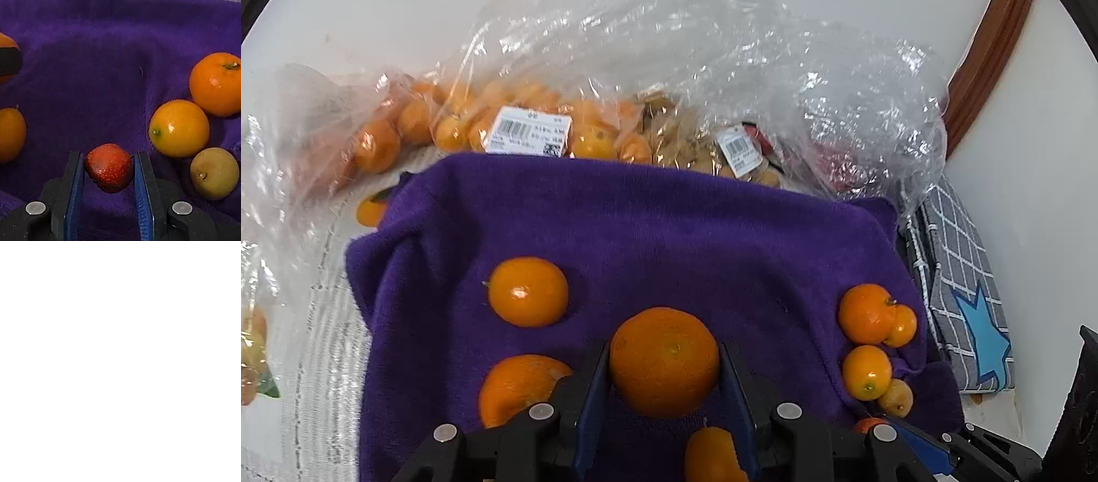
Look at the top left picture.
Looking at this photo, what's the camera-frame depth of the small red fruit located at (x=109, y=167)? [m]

0.110 m

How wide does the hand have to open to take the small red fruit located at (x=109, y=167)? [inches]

0.9 in

